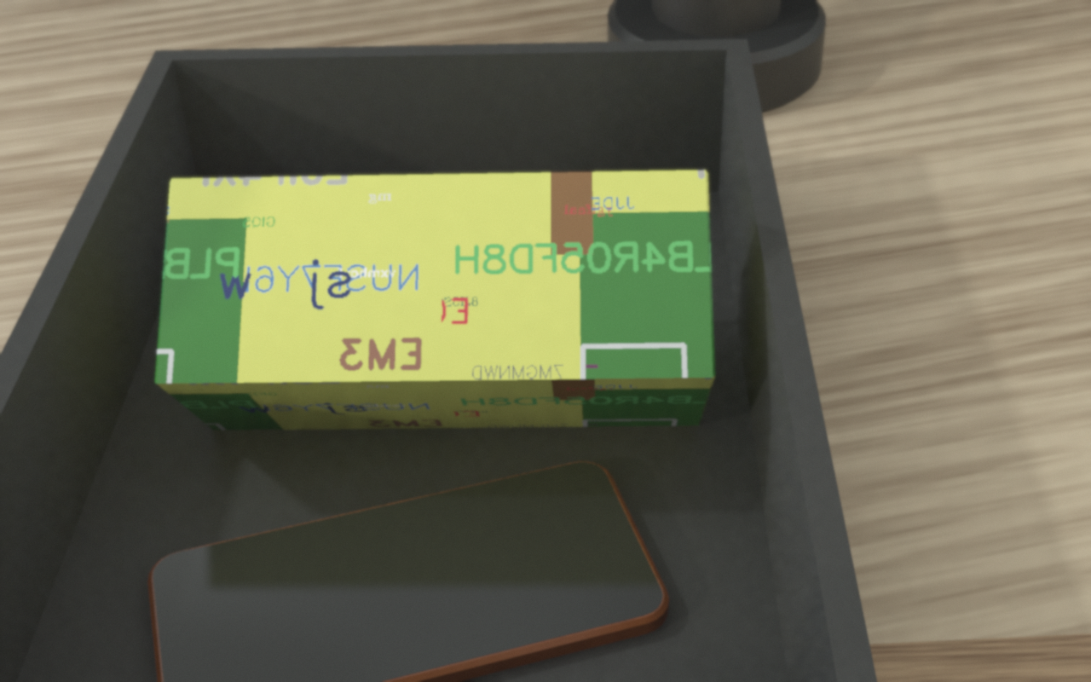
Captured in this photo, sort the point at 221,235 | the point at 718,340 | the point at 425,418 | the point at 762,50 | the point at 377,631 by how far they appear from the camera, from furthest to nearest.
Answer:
the point at 762,50 > the point at 718,340 > the point at 425,418 > the point at 221,235 > the point at 377,631

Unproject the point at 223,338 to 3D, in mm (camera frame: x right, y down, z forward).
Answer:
(-107, -1, 470)

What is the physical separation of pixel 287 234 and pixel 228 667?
0.143 metres

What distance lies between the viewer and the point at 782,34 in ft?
2.323

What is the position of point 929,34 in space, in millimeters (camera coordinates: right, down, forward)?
(211, -168, 779)

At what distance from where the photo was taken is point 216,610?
17.88 inches

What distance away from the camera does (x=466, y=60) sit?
0.615 metres

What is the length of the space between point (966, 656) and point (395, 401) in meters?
0.205

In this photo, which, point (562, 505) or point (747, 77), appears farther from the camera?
point (747, 77)

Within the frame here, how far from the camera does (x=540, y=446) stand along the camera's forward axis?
0.522 m

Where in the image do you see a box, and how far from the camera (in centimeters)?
(439,300), 47.1 centimeters

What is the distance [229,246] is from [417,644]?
14.8 centimetres

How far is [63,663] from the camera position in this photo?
1.475 ft

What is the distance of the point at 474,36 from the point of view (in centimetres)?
79.5

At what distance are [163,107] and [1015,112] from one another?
412mm

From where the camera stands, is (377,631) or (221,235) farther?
(221,235)

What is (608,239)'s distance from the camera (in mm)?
475

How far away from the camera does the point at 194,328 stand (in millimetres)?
471
